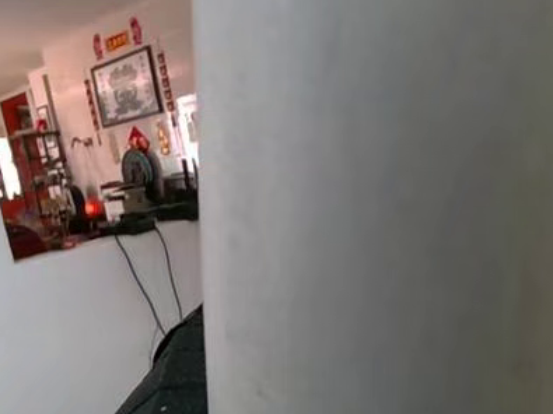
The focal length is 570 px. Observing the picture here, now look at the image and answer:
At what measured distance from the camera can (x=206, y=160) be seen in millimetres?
61

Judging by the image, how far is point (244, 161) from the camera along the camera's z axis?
2.23 inches

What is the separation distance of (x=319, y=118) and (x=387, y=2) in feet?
0.037

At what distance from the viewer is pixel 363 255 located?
0.172ft

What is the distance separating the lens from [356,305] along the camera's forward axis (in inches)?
2.09

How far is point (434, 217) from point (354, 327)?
13 mm

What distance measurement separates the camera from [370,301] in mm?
53

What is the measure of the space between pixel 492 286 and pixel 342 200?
1.6 cm

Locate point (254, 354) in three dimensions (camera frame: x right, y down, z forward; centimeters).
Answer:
(-0.2, 1.5, 5.6)

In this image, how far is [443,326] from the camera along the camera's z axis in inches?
2.07

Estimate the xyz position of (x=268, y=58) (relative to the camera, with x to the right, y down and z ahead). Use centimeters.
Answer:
(-0.1, -1.4, 5.3)

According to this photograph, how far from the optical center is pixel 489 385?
0.054 m

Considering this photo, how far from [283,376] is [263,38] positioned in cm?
3.2

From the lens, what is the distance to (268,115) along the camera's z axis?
0.177ft

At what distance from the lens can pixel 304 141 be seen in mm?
52

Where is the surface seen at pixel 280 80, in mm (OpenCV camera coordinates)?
(0, -12, 53)

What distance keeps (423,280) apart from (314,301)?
0.011 meters
